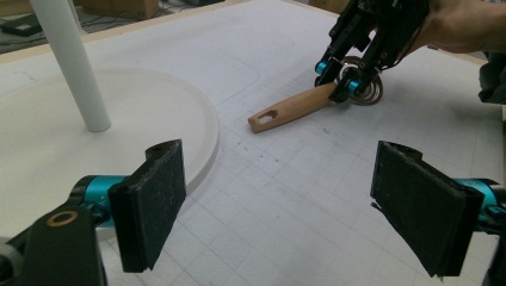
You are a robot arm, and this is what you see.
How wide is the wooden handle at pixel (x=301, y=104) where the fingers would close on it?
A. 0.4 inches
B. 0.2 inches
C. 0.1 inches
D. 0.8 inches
D

